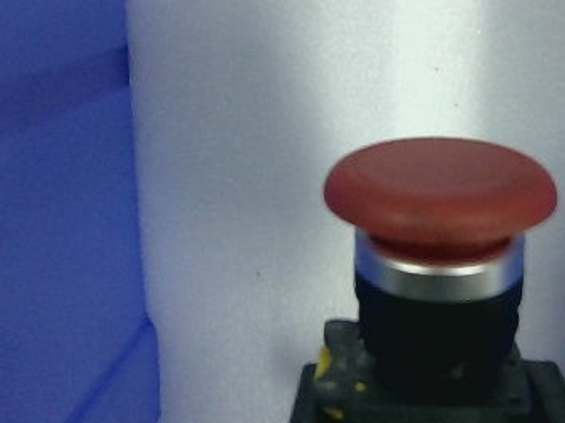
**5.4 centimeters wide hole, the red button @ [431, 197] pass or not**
Yes.

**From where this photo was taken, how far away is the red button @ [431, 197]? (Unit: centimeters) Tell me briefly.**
The z-distance from the camera to the red button @ [431, 197] is 12.9 centimeters.

